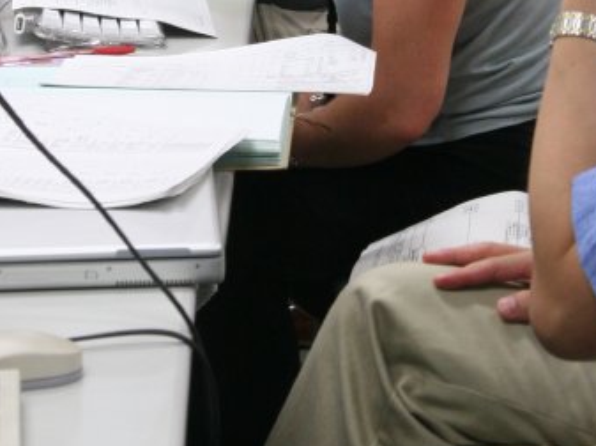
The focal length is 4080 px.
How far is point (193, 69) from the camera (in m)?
3.82
